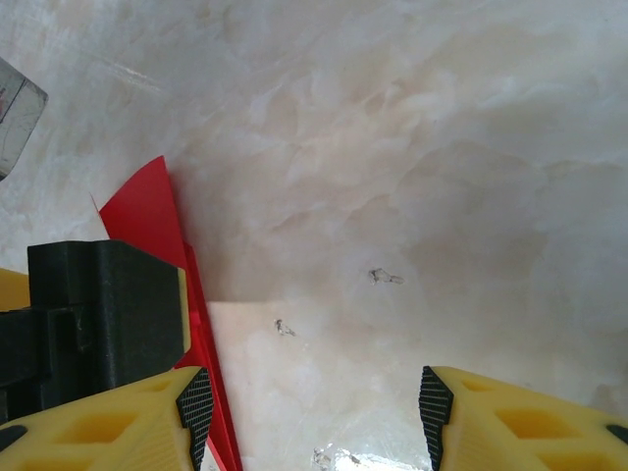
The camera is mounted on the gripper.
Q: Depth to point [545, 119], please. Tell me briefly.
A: About 11.7 cm from the camera.
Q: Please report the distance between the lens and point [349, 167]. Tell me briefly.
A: Approximately 15.7 cm.
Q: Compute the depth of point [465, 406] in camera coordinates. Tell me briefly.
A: 6.9 cm from the camera.
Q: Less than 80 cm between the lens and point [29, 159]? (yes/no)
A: yes
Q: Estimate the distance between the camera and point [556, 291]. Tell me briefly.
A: Somewhere near 11.2 cm.
